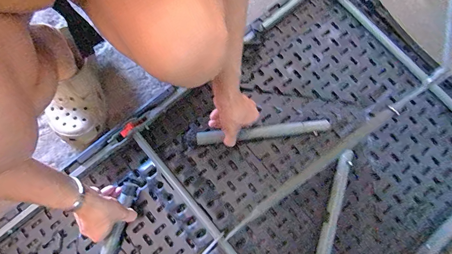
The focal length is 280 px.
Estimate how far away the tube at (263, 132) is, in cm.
58.8
